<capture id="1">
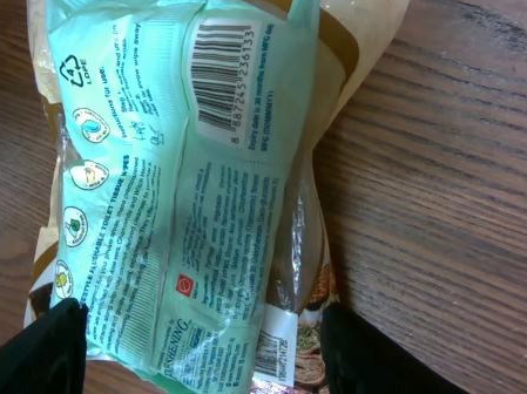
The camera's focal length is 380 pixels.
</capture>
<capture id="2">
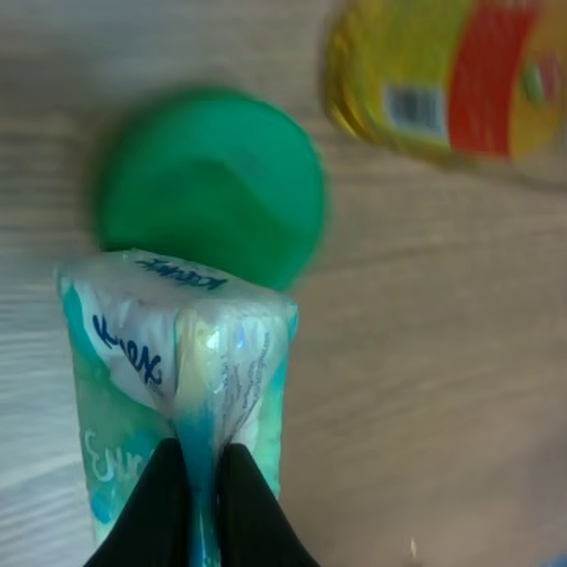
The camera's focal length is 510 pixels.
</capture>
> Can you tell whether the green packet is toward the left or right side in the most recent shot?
left
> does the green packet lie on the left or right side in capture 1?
left
